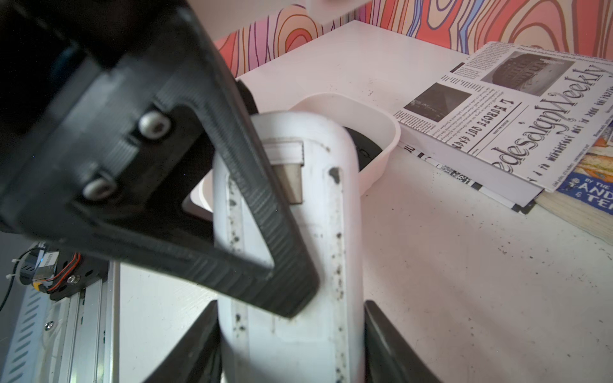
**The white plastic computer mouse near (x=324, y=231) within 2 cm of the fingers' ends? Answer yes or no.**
No.

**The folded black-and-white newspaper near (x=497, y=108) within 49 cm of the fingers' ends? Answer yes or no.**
Yes.

